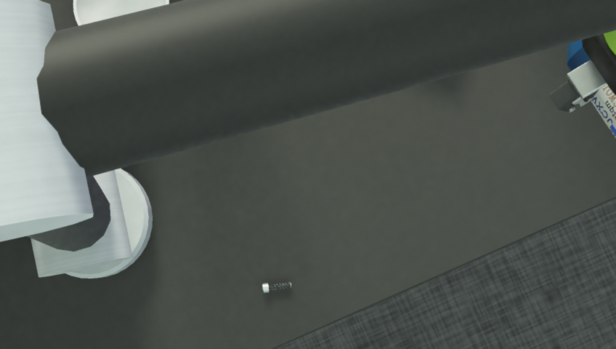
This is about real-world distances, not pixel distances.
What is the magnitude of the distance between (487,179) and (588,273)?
69.9cm

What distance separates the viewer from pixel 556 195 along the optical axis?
1.181 meters

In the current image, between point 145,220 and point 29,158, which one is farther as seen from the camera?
point 145,220

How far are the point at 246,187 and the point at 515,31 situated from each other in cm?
64.1

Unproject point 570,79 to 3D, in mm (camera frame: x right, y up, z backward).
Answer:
(180, 65, -822)

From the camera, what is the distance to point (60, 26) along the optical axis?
3.936 feet

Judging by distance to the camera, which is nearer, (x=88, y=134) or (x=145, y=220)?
(x=88, y=134)

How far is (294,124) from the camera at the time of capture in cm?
118.9

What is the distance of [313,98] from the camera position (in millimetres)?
545

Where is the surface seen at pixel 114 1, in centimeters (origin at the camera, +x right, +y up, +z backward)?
(-19.3, 17.3, -119.7)

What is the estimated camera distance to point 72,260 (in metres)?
1.044

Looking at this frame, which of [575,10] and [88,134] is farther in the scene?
[575,10]

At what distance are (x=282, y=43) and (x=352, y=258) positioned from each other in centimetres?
66.8

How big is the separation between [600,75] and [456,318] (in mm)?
1040

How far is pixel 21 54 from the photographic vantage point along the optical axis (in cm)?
49.6

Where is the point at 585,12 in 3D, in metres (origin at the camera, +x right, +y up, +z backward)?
(0.134, 0.078, -0.581)

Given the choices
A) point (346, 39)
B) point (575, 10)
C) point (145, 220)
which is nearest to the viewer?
point (346, 39)

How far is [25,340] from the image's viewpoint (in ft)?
3.863

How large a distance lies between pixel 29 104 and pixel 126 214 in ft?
2.173

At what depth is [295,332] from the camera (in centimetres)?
117.4

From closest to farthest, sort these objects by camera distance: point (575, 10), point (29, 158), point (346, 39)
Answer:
point (29, 158)
point (346, 39)
point (575, 10)

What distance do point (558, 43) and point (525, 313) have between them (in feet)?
4.162

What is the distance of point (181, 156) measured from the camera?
46.79 inches
